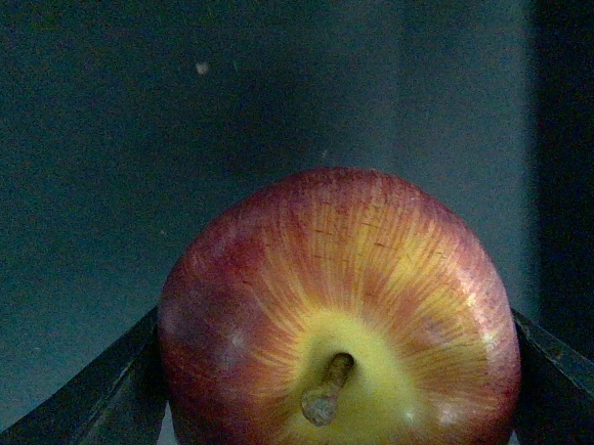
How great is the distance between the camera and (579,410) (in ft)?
0.221

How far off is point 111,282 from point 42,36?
0.593ft

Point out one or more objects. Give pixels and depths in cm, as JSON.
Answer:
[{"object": "red apple", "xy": [336, 321], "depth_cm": 6.9}]

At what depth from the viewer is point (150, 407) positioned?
7.7 cm

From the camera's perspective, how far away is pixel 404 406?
7.0 cm

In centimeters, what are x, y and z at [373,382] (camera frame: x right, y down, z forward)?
(1.3, 2.8, 7.0)

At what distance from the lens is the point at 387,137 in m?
0.304

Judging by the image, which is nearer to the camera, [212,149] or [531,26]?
[212,149]

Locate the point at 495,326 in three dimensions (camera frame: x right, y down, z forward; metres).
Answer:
(0.035, 0.018, 0.071)

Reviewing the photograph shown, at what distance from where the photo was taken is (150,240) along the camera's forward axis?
0.267 metres

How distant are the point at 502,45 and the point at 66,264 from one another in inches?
14.42

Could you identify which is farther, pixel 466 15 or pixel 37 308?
pixel 466 15

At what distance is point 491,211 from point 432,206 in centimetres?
25.8

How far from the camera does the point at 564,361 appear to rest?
7.4 cm

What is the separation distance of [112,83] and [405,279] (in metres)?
0.282

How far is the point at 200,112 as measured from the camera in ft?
0.945

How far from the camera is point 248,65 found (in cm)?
29.9

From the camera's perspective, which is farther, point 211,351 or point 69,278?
point 69,278
